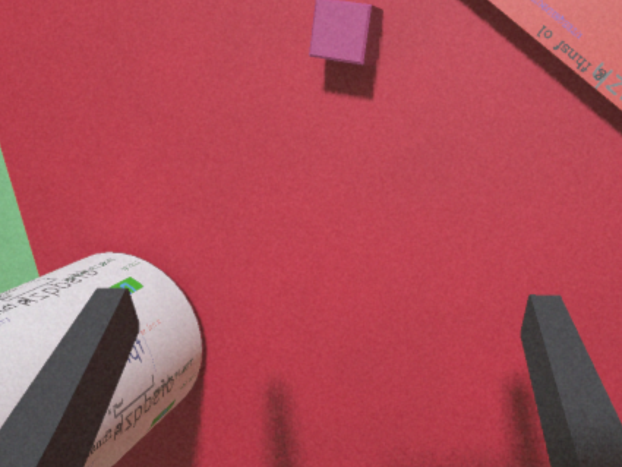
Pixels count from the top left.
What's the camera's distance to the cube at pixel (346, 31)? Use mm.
193 millimeters.
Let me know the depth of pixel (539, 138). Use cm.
19.9 centimeters.
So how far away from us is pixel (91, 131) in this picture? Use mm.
257 millimeters.
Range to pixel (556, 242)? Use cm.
20.5 centimeters.
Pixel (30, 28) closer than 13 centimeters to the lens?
No.
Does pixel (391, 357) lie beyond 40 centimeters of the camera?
No.
